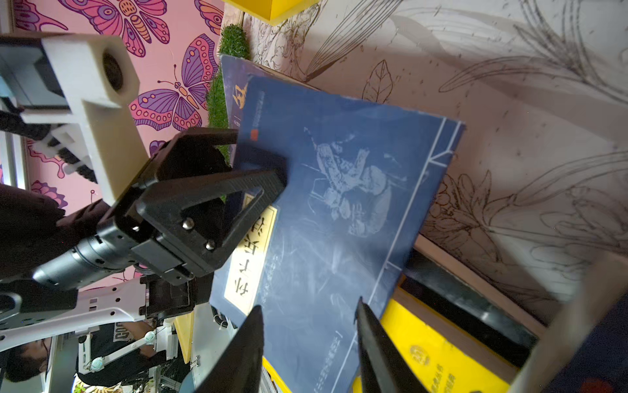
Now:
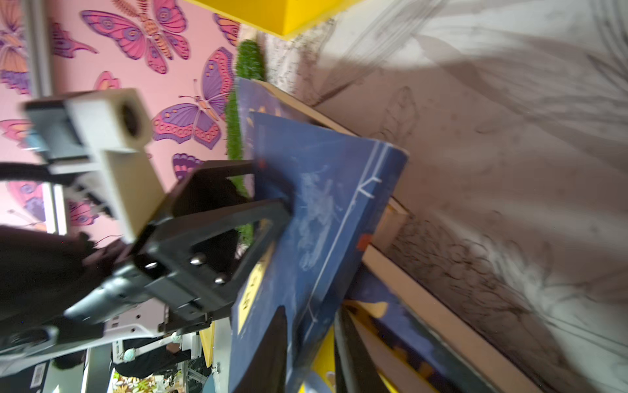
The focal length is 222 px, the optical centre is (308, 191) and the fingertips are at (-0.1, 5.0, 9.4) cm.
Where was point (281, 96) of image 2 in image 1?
[270, 72]
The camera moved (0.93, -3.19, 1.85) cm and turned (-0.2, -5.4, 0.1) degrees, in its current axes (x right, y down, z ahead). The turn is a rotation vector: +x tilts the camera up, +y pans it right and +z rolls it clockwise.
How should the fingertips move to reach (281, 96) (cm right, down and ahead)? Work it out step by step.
Same point in image 1: (270, 72)
Lens distortion: small, but non-square pixels can throw off triangulation
Estimated depth ≈ 20.7 cm
Right of the camera ≈ -2.5 cm
Down from the camera ≈ -8.3 cm
From the fingertips = (right, down, depth) - fingertips = (-2.5, -8.3, 20.7) - (-0.1, 5.0, 9.4) = (-2.4, -13.3, 11.3) cm
Between the fingers? no
